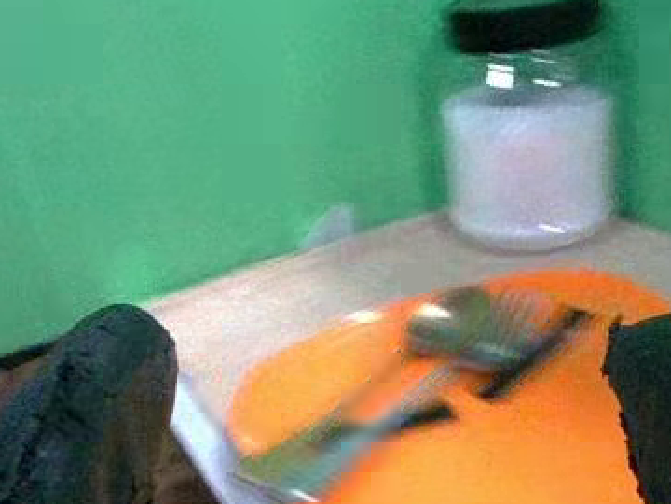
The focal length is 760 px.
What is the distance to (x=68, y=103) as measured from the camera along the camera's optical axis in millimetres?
453

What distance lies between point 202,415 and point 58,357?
0.31 metres

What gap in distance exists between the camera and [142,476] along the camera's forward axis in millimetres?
86

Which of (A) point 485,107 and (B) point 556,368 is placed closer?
(B) point 556,368

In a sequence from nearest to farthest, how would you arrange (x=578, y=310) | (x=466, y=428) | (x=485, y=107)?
(x=466, y=428), (x=578, y=310), (x=485, y=107)

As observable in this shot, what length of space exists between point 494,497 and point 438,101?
0.32m

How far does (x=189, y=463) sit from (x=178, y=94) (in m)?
0.23

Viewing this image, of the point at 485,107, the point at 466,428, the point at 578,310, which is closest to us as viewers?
the point at 466,428

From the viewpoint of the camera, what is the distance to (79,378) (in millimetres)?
77

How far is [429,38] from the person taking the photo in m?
0.52

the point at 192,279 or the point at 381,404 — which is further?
the point at 192,279

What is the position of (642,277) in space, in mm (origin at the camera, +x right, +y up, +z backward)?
(177, -15, -434)

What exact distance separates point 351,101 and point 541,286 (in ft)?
0.61

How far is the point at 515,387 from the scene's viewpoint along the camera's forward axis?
0.34 meters

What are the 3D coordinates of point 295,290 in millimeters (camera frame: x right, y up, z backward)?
(-25, -25, -479)

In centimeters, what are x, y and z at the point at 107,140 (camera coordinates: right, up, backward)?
(-13.9, 6.7, -46.6)

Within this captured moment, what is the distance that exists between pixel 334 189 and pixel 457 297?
150 millimetres

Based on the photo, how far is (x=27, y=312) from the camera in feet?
1.56

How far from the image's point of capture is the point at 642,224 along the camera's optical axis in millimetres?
496

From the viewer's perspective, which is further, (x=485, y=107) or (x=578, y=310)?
(x=485, y=107)

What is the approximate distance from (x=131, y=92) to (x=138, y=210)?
0.07 metres

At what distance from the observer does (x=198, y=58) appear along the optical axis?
0.47 metres

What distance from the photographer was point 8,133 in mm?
446
